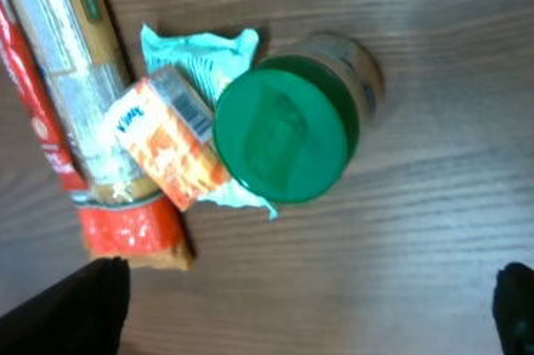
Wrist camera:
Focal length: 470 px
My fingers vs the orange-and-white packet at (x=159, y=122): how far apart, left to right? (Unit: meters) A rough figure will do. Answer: left: 0.08
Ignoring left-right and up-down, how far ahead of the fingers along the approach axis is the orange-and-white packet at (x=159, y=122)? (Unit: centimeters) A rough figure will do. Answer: 16
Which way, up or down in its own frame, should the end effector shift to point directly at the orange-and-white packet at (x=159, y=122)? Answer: down
